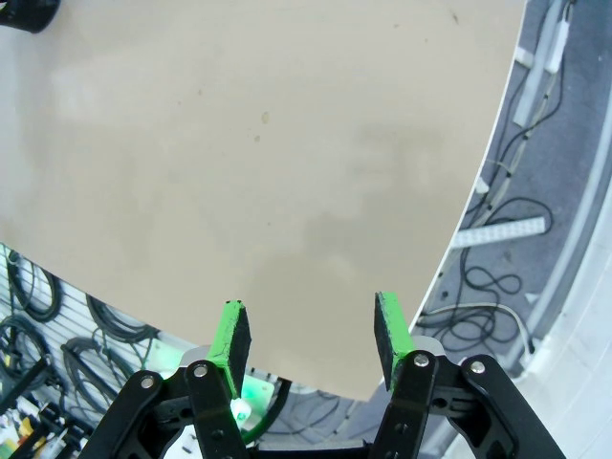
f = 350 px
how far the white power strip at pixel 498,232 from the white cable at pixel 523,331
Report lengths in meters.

0.491 meters.

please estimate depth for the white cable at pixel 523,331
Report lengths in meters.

1.297 meters.

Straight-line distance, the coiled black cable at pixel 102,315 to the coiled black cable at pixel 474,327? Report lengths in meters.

1.357 meters.

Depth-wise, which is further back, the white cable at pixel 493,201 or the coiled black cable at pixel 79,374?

The white cable.

